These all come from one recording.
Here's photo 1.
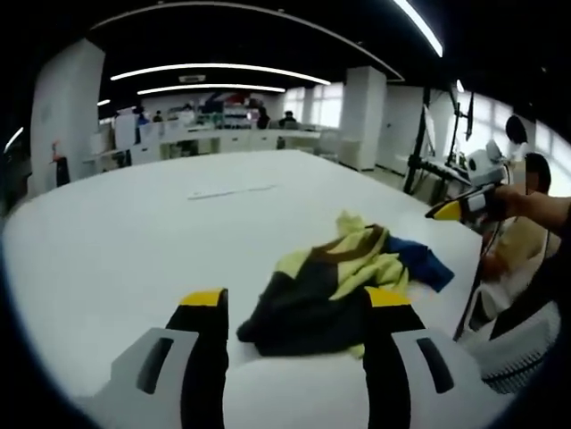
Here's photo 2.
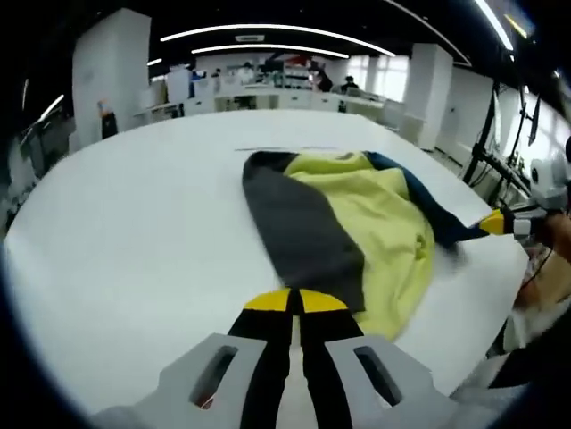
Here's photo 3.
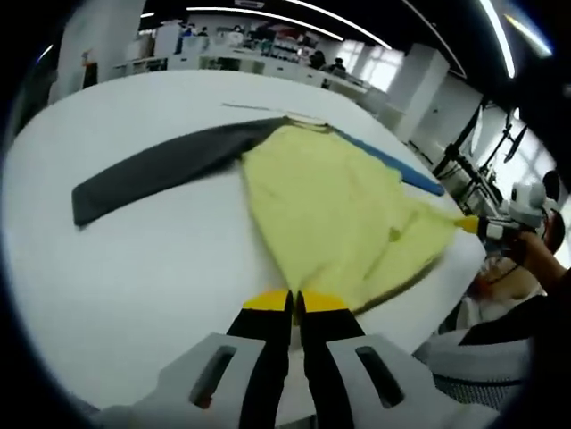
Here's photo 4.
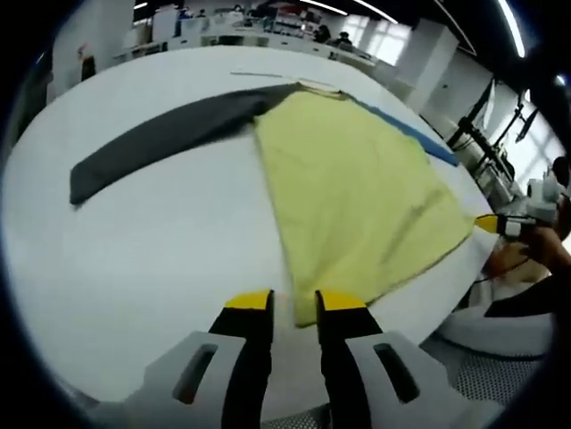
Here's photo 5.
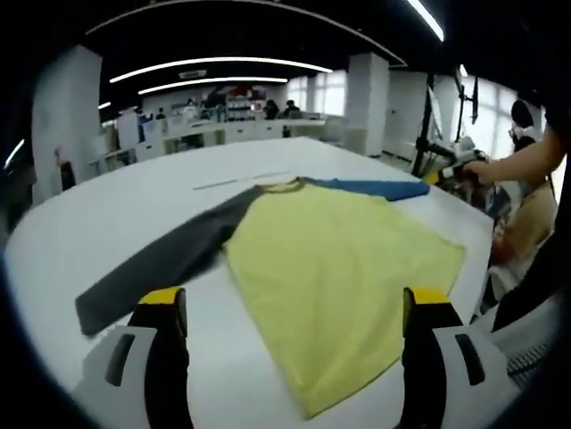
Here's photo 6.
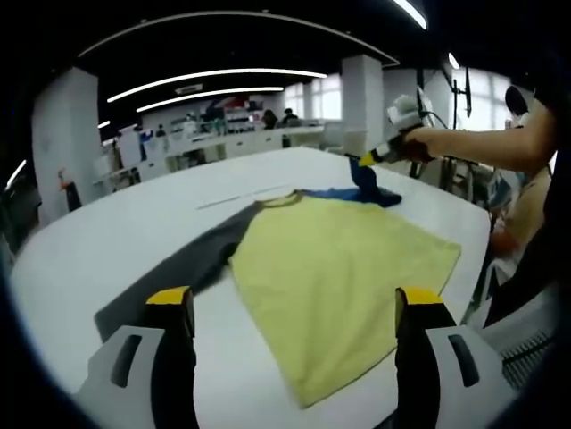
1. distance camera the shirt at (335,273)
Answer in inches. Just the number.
10.3
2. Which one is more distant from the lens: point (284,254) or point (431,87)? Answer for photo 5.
point (431,87)
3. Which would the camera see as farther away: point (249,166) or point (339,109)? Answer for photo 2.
point (339,109)
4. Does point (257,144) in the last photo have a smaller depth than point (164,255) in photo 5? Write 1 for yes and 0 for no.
0
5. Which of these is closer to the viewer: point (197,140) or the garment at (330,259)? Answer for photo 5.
garment at (330,259)
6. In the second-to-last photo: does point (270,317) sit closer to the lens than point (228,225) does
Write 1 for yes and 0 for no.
1
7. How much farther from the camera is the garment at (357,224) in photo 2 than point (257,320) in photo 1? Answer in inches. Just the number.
3.6
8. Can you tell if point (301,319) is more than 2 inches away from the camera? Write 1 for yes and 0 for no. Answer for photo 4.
1
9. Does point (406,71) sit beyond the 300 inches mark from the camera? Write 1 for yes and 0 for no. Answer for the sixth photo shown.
0
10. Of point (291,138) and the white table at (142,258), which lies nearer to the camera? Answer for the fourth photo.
white table at (142,258)
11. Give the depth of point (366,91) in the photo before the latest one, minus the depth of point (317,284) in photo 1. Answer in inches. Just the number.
122.7
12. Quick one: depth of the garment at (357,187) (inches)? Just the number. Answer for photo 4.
8.0
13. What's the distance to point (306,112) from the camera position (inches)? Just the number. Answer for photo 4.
10.9
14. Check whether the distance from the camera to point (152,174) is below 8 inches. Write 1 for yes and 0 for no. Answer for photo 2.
0
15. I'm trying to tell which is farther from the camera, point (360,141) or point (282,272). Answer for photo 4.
point (360,141)
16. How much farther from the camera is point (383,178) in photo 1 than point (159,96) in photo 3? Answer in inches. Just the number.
134.3
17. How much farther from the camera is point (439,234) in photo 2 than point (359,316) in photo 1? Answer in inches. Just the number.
1.8
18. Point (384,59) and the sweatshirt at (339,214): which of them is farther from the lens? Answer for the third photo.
point (384,59)
